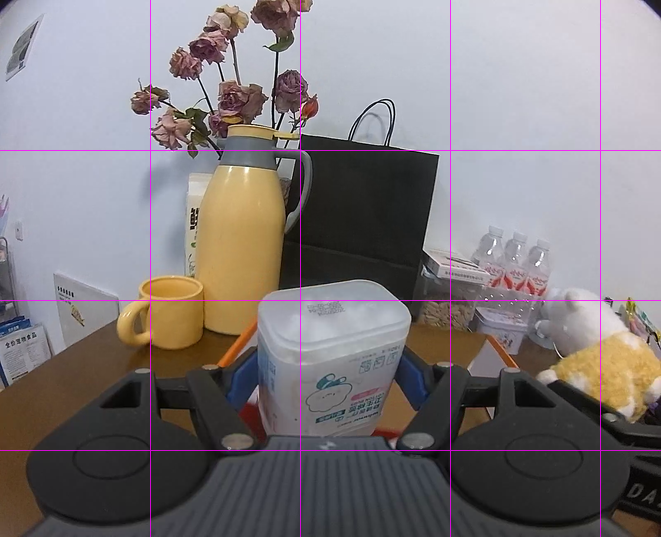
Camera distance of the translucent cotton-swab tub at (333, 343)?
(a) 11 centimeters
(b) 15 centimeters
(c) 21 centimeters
a
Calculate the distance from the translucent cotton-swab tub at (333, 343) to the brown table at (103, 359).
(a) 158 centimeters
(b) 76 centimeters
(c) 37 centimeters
c
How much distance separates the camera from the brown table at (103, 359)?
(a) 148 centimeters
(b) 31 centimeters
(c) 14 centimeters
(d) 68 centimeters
b
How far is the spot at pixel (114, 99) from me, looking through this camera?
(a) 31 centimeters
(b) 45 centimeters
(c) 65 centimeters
c
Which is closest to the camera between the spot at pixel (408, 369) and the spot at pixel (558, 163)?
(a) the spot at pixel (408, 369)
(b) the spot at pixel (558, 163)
a
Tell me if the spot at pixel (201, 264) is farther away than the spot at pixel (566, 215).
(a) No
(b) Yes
a
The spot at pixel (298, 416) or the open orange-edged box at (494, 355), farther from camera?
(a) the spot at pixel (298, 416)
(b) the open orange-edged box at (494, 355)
b
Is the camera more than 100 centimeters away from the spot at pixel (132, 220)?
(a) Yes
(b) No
b
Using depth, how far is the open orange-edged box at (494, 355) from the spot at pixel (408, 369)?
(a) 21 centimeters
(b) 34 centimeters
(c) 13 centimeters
b
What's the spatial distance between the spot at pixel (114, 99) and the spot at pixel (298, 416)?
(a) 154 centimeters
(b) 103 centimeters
b
